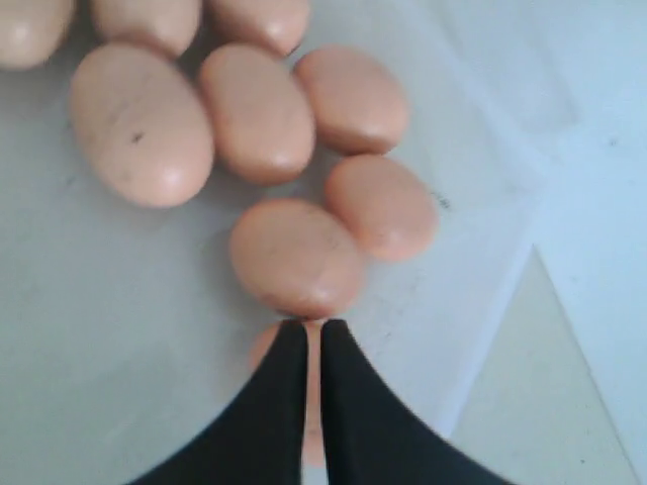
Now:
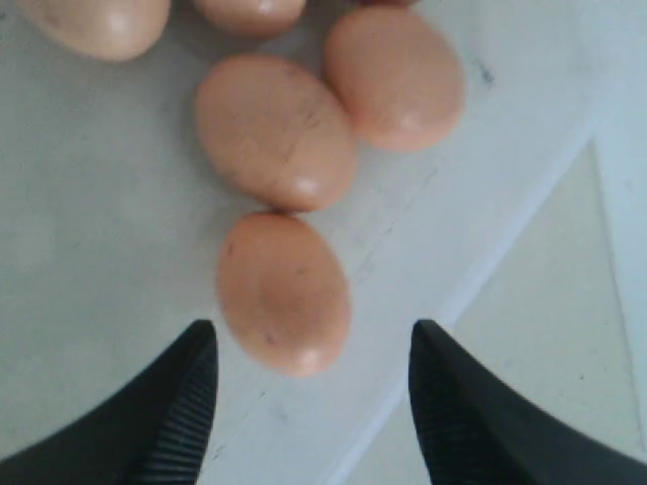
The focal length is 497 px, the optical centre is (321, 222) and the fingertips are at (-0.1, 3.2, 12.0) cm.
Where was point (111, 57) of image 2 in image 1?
[164, 202]
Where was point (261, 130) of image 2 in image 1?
[294, 257]
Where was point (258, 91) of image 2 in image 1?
[285, 226]
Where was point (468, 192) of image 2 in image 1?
[451, 295]
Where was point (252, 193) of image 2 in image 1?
[288, 308]
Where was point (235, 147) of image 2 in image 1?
[276, 272]
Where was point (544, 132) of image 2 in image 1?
[498, 242]
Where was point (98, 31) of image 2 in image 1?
[156, 183]
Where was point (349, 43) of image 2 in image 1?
[345, 184]
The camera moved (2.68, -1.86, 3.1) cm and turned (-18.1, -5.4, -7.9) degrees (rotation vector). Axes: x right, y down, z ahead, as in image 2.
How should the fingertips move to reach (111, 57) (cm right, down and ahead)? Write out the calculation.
Same point in image 1: (164, 202)
Lens distortion: small
Corrected for the turn = (164, 202) rotated by (18.1, 5.4, 7.9) degrees = (221, 20)
Parallax in x = 221 - 111 = 110 px
Pixels from centre = 221 - 321 = -100 px
Depth = (focal length * move right - pixels from centre * move ahead) / parallax = (497 * 2.68 - (-100) * 3.1) / 110 = (1331.96 - (-310)) / 110 = 1641.96 / 110 = 14.9 cm
Right of the camera = (x - centre x) * depth / focal length = (111 - 321) * 14.9 / 497 = -6.3 cm
Down from the camera = (y - centre y) * depth / focal length = (57 - 222) * 14.9 / 497 = -4.9 cm
Offset = (right, down, depth) - fingertips = (-6.3, -4.9, 14.9) - (-0.1, 3.2, 12.0) = (-6.2, -8.1, 2.9) cm
Between the fingers? no
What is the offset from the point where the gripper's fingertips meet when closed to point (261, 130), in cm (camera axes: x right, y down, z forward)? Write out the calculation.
Same point in image 1: (294, 257)
Lens distortion: small
Corrected for the turn = (294, 257) rotated by (18.1, 5.4, 7.9) degrees = (347, 97)
Parallax in x = 347 - 261 = 86 px
Pixels from centre = 347 - 321 = 26 px
Depth = (focal length * move right - pixels from centre * move ahead) / parallax = (497 * 2.68 - 26 * 3.1) / 86 = (1331.96 - 80.6) / 86 = 1251.36 / 86 = 14.6 cm
Right of the camera = (x - centre x) * depth / focal length = (261 - 321) * 14.6 / 497 = -1.8 cm
Down from the camera = (y - centre y) * depth / focal length = (130 - 222) * 14.6 / 497 = -2.7 cm
Offset = (right, down, depth) - fingertips = (-1.8, -2.7, 14.6) - (-0.1, 3.2, 12.0) = (-1.7, -5.9, 2.6) cm
Between the fingers? no
